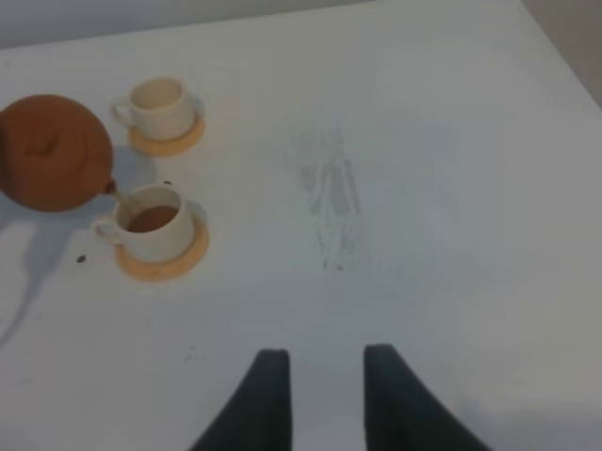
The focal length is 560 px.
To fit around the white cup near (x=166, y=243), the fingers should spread 2.1 in.
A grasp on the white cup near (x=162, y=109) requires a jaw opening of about 2.6 in.
